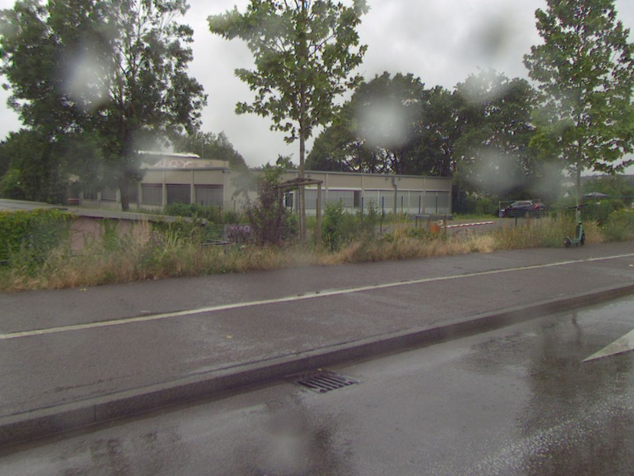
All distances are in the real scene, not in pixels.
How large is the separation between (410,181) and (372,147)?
606 inches

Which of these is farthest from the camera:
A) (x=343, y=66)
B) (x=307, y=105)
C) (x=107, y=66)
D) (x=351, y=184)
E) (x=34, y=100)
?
(x=351, y=184)

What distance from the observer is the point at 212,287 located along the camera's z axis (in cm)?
828

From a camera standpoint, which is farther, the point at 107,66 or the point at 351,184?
the point at 351,184

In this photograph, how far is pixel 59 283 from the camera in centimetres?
791

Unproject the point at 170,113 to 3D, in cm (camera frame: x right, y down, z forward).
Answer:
(-952, -776, 3822)

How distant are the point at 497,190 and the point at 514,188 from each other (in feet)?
5.86

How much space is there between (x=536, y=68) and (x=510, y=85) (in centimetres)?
4570

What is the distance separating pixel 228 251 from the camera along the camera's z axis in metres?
10.1

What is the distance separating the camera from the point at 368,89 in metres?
73.9

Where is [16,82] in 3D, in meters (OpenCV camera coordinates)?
(-15.68, -7.78, 30.34)

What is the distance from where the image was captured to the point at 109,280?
8606mm

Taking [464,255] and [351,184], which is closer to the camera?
[464,255]

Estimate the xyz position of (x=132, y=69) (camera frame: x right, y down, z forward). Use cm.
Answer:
(-1084, -951, 3445)

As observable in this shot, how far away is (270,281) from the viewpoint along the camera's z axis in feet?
29.6

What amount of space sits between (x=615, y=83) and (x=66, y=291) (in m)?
19.1

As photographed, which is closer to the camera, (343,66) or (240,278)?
(240,278)

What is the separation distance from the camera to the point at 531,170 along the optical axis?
62.2m

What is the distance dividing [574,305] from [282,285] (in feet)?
13.9

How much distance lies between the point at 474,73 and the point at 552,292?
64.5 meters

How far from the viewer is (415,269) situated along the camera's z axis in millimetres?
10988

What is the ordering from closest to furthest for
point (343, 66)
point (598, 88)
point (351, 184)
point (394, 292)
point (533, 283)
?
point (394, 292)
point (533, 283)
point (343, 66)
point (598, 88)
point (351, 184)

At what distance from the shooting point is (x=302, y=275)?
966cm
